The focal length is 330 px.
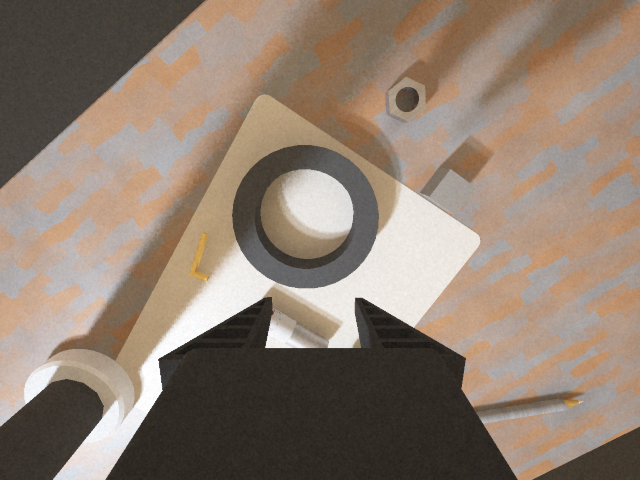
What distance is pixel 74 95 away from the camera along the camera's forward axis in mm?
1033

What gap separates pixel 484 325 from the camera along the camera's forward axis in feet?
0.964

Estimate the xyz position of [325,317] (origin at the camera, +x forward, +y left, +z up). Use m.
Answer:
(0.292, -0.005, -0.069)

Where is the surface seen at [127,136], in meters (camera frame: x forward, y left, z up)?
(0.252, 0.148, 0.080)

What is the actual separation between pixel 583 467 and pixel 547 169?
1850mm

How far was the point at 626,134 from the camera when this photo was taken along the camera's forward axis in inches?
9.82

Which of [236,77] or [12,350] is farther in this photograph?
[12,350]

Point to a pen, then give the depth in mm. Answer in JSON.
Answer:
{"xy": [526, 410], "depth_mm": 308}

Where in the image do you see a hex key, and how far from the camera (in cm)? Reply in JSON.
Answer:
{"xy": [198, 258], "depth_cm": 27.3}

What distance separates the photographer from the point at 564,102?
0.244 m

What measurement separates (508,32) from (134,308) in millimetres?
369

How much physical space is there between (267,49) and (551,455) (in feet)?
1.512

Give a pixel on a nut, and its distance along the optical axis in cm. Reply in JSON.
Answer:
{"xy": [416, 95], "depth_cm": 23.5}

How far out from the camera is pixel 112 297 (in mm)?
288

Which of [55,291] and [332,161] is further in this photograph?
[55,291]

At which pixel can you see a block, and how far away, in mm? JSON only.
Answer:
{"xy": [447, 190], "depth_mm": 238}

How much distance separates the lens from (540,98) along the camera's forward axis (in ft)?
0.797

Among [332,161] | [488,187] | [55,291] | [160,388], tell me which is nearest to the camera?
[332,161]

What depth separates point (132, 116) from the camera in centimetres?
24.8

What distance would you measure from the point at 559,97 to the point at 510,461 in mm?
347

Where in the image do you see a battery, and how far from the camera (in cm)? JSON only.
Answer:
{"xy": [294, 332], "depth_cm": 27.5}

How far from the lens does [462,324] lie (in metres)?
0.294
